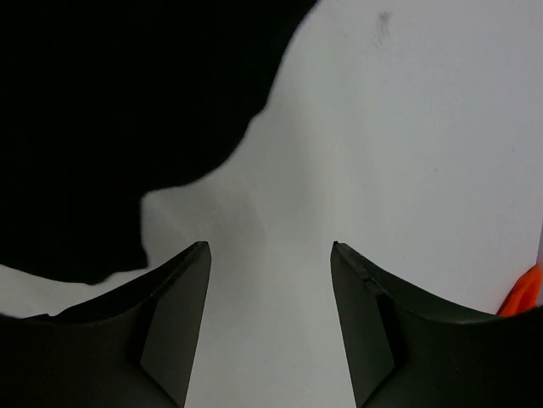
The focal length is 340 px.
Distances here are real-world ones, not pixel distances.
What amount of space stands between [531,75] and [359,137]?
0.739 feet

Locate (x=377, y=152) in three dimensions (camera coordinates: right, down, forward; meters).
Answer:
(0.081, -0.037, 0.248)

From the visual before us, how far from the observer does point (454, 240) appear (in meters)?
0.352

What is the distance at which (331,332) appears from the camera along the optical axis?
0.969 feet

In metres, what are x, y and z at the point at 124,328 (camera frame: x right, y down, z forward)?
(-0.029, 0.025, 0.066)

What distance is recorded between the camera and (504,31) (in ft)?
0.909

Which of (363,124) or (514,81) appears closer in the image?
(363,124)

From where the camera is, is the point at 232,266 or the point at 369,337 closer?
the point at 369,337

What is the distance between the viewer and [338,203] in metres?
0.246

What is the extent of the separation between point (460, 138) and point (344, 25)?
0.166 meters

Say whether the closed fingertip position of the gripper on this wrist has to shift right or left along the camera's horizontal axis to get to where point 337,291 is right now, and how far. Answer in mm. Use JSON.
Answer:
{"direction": "right", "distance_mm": 28}

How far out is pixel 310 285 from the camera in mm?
260

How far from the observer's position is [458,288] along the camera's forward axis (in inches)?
15.66

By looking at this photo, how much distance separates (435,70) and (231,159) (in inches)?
6.96

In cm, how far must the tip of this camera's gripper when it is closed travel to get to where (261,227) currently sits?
6.9

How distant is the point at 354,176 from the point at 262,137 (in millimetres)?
84

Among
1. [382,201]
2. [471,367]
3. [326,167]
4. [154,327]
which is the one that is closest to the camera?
[471,367]

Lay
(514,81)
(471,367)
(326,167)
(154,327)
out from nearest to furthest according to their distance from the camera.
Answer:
1. (471,367)
2. (154,327)
3. (326,167)
4. (514,81)

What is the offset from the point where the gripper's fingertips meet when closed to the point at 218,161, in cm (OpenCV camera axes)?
(-2.8, -4.3, 3.8)

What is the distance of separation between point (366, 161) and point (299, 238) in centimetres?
7.5

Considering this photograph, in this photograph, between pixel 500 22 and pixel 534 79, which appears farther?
pixel 534 79

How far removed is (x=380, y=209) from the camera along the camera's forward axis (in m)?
0.272

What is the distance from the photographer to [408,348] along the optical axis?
6.4 centimetres

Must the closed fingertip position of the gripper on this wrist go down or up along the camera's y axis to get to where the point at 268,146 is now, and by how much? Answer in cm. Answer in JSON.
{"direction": "up", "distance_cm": 5.4}

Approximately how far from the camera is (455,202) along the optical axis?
328mm

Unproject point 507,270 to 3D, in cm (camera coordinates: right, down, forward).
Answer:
(33.2, 9.4, 45.8)
